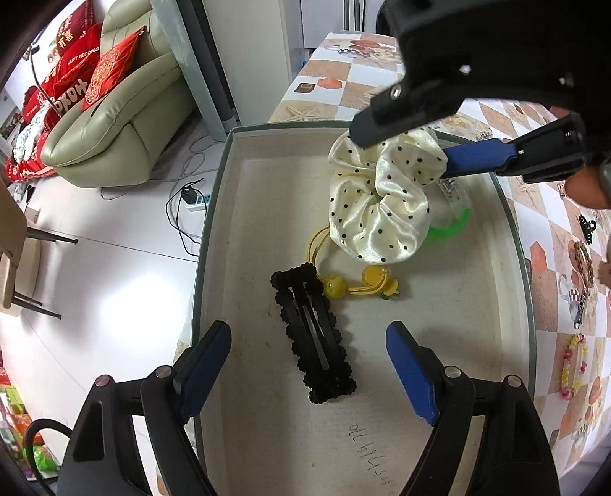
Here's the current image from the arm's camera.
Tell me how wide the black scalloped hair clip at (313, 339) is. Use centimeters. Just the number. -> 2.7
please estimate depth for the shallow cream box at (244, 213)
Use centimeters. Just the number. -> 16.7
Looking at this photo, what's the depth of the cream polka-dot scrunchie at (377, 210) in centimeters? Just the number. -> 12.8
